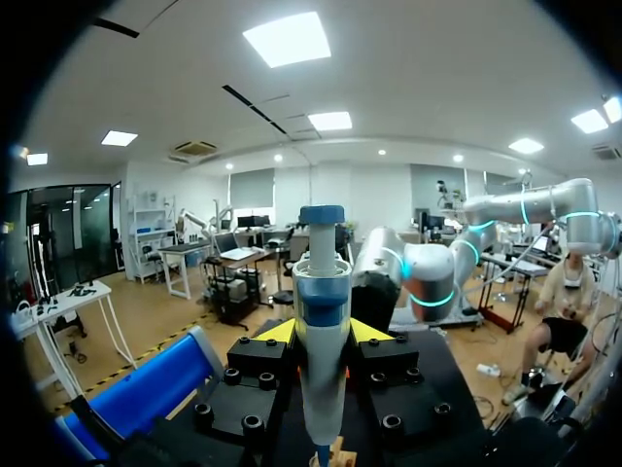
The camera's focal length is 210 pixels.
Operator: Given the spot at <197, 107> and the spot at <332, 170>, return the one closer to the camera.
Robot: The spot at <197, 107>, by the look of it.
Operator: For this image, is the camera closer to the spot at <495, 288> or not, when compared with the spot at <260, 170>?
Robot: Yes.
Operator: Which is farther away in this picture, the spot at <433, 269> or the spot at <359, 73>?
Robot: I'd go with the spot at <359, 73>.
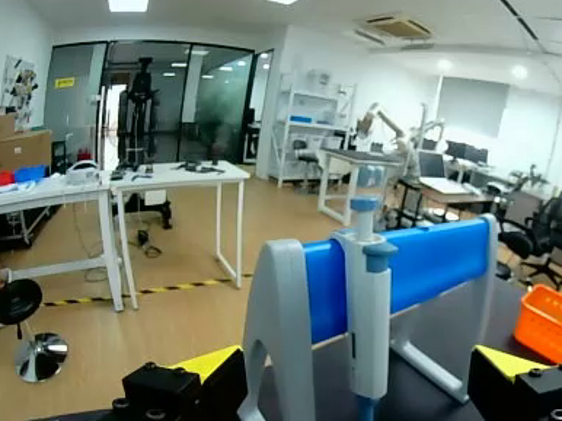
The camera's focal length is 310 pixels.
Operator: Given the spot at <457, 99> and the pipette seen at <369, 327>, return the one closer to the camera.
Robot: The pipette seen at <369, 327>, by the look of it.
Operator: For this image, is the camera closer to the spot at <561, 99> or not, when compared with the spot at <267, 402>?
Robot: No.
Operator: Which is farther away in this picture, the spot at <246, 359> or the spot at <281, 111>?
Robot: I'd go with the spot at <281, 111>.
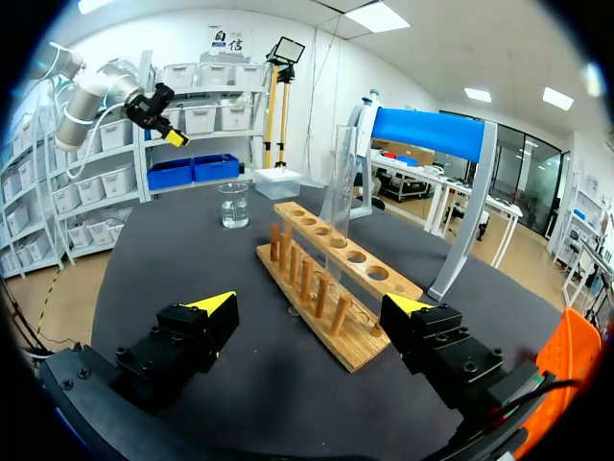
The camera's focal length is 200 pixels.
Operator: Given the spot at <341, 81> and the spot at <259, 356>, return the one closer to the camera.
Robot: The spot at <259, 356>, by the look of it.
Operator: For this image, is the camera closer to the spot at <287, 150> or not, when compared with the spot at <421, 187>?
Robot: Yes.
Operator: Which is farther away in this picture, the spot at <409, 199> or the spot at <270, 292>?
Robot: I'd go with the spot at <409, 199>.
